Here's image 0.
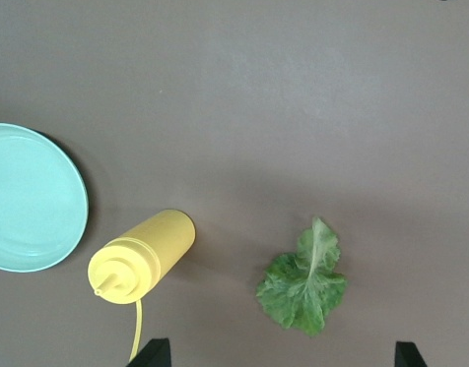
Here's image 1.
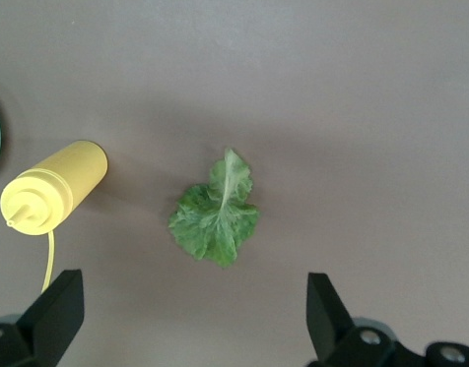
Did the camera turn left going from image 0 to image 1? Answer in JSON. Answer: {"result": "no"}
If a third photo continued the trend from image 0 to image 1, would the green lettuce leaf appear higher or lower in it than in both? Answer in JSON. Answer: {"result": "higher"}
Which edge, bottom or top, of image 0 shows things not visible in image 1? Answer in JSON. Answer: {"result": "top"}
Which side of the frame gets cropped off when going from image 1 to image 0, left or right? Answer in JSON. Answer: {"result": "right"}
